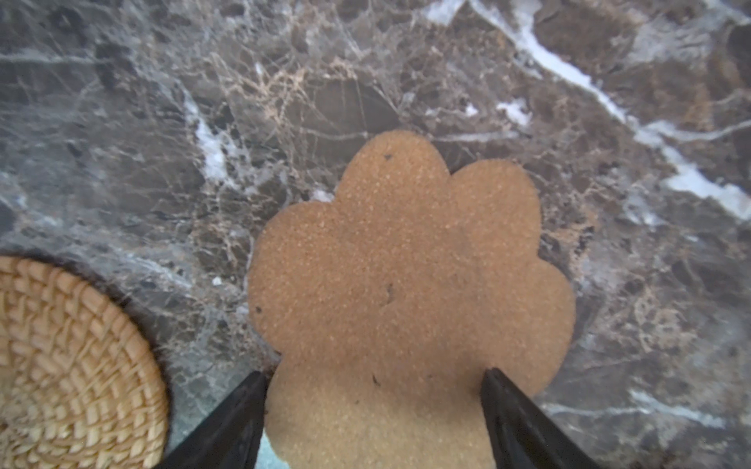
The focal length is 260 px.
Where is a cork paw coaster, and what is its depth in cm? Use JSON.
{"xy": [405, 292], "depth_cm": 9.3}
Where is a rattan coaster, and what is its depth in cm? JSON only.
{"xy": [82, 385], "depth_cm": 9.1}
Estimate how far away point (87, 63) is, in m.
0.09
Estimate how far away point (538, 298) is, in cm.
9.6
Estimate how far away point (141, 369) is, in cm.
9.1
